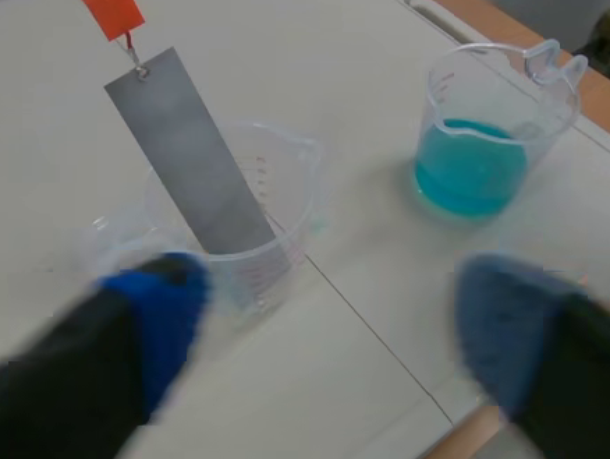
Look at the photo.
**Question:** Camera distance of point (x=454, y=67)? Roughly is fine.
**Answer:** 0.40 m.

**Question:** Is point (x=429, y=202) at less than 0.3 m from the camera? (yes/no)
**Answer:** No.

